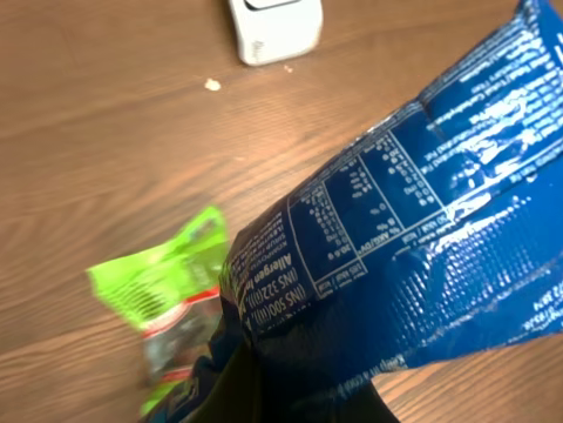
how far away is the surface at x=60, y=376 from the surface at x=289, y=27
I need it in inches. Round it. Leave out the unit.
16

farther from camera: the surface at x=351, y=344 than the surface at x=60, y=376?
no

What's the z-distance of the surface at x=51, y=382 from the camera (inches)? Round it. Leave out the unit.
15

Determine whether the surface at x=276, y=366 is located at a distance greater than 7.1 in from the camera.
no

